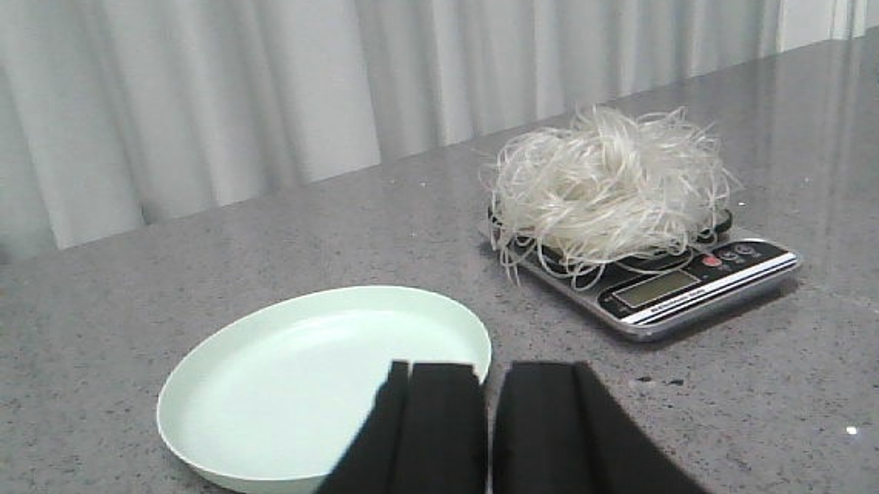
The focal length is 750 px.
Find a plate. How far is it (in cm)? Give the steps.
Location: (265, 405)
Edge pixels: (187, 463), (440, 296)
Size in pixels = sqrt((440 - 187)**2 + (463 - 296)**2) = 303 px
True size ~ 18.0 cm
Depth = focal length * true size / size in pixels = 750 * 18.0 / 303 = 44.6 cm
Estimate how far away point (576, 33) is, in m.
0.96
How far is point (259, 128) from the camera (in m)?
0.79
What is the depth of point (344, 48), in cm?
79.1
